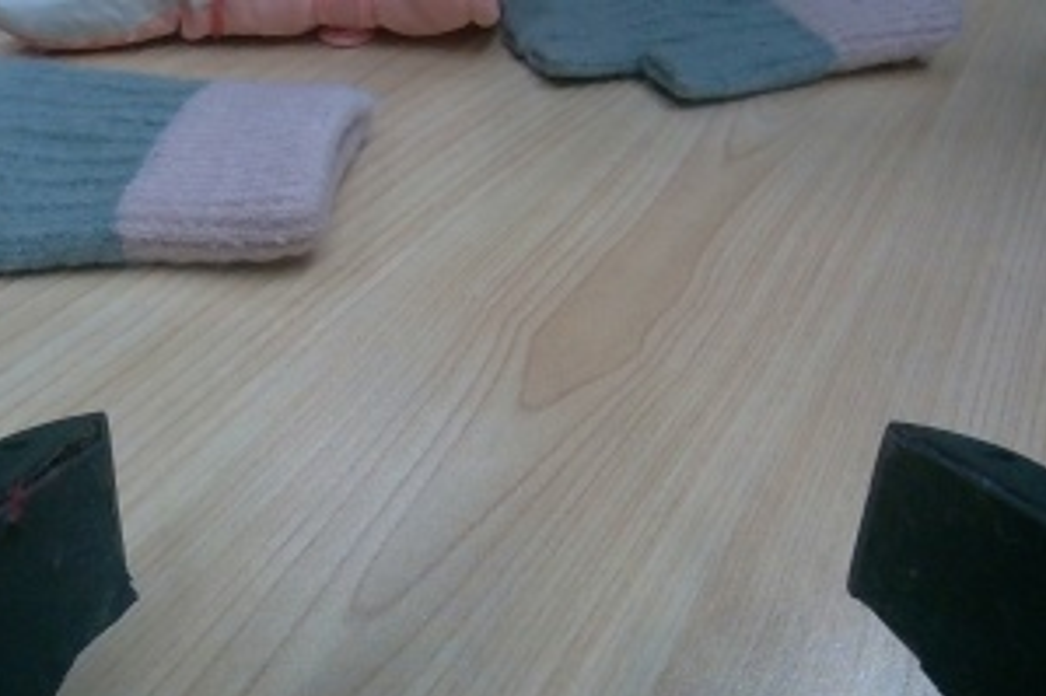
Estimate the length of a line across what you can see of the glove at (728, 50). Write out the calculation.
Physical size ≈ 15.3 cm
Endpoints: (512, 50), (932, 50)
Size in pixels = 932 - 512 = 420 px
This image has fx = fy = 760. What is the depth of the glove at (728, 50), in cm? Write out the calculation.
Distance = focal length · physical size / size in pixels = 760 · 15.3 / 420 = 27.7 cm
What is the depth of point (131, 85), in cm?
23.9
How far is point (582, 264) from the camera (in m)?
0.198
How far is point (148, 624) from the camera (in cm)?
12.9
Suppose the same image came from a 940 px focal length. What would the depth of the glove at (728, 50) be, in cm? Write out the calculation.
Distance = focal length · physical size / size in pixels = 940 · 15.3 / 420 = 34.2 cm
